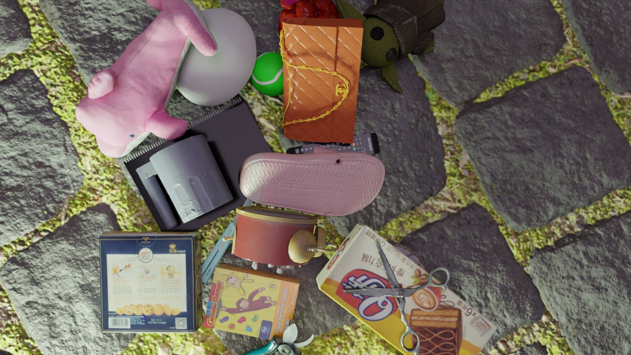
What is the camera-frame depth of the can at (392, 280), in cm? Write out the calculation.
Edge pixels: (353, 295), (406, 246)
Real size across the line of sight ≈ 10.9 cm
Apparent size = √((406 - 353)² + (295 - 246)²) = 72 px
Focal length ≈ 450 px
Depth = focal length · real size / apparent size = 450 · 10.9 / 72 = 68.1 cm
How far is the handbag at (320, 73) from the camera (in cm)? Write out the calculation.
Edge pixels: (321, 18), (317, 142)
Real size across the line of sight ≈ 17.6 cm
Apparent size = √((321 - 317)² + (142 - 18)²) = 124 px
Depth = focal length · real size / apparent size = 450 · 17.6 / 124 = 63.9 cm
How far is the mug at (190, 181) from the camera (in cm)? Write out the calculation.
Edge pixels: (150, 198), (218, 164)
Real size across the line of sight ≈ 11.0 cm
Apparent size = √((218 - 150)² + (198 - 164)²) = 76 px
Depth = focal length · real size / apparent size = 450 · 11.0 / 76 = 65.1 cm
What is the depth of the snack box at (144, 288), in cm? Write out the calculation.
Edge pixels: (100, 281), (201, 281)
Real size across the line of sight ≈ 14.9 cm
Apparent size = 201 - 100 = 101 px
Depth = focal length · real size / apparent size = 450 · 14.9 / 101 = 66.4 cm
